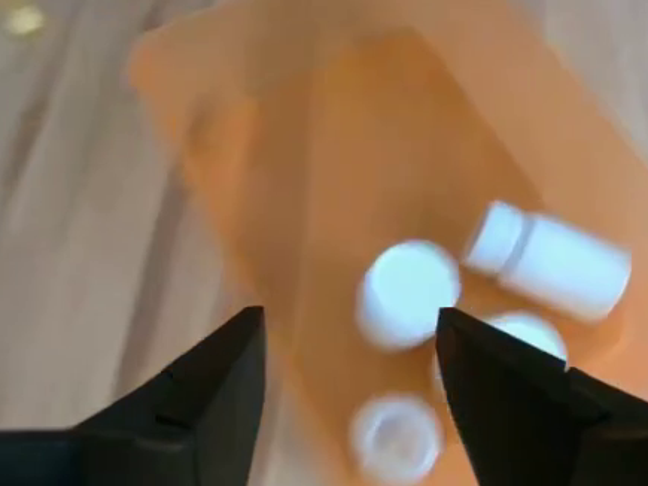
The spot at pixel (x=313, y=392) closer than 30 centimeters to the lens?
Answer: yes
Tell me the distance between the camera and the spot at pixel (x=407, y=433). (in centimetres)
Answer: around 19.3 centimeters
The spot at pixel (x=155, y=358) is less than 11 centimeters from camera, true?
Answer: no
What depth would a depth sensor at the camera report for the spot at pixel (x=329, y=155)? (in centimetres)
Answer: around 29.6 centimeters
From the camera's point of view, is the spot at pixel (x=237, y=161) more than 70 centimeters away?
Answer: no
Can you tell me whether the spot at pixel (x=82, y=11) or the spot at pixel (x=163, y=278) is closer to the camera?
Answer: the spot at pixel (x=163, y=278)
